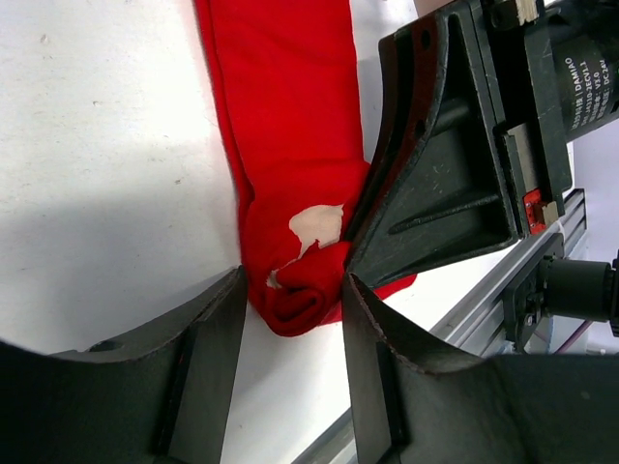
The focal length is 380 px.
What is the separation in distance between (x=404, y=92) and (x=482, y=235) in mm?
75

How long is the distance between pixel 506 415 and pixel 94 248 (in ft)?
0.393

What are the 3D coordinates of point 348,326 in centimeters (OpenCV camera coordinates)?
(1.3, 2.9, 12.0)

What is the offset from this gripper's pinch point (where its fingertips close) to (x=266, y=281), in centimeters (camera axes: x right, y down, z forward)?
(-1.2, 0.2, 1.1)

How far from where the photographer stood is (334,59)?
184 millimetres

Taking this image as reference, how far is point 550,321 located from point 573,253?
7.22 inches

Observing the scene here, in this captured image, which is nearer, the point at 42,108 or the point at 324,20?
the point at 42,108

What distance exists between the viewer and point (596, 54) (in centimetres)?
15.3

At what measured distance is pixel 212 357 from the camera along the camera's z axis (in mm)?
98

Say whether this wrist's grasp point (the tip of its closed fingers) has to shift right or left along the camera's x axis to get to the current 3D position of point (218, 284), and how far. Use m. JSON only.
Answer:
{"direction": "left", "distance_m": 0.024}

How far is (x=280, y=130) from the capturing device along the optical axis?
0.538 feet

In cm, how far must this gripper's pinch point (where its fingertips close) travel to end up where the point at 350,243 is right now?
4.1

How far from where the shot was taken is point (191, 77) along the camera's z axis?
0.453 ft

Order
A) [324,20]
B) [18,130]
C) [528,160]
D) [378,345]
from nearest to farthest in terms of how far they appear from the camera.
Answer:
1. [378,345]
2. [18,130]
3. [528,160]
4. [324,20]

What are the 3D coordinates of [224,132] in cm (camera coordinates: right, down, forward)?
(-3.2, -4.0, 14.7)

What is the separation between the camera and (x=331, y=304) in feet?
0.533

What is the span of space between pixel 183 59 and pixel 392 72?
3.78 inches

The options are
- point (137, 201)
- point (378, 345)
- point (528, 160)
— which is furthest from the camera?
point (528, 160)

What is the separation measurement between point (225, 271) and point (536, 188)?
0.133 m

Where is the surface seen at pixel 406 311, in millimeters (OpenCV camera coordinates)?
(64, 50, 247)

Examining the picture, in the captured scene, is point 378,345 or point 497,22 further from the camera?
point 497,22

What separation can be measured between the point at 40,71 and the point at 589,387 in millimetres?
138

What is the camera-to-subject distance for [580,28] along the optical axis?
0.156 m

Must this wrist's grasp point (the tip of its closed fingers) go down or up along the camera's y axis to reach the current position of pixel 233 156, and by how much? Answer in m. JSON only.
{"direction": "up", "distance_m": 0.049}

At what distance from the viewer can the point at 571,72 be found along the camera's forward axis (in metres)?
0.152

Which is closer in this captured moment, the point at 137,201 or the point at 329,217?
the point at 137,201

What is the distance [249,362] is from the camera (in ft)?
0.528
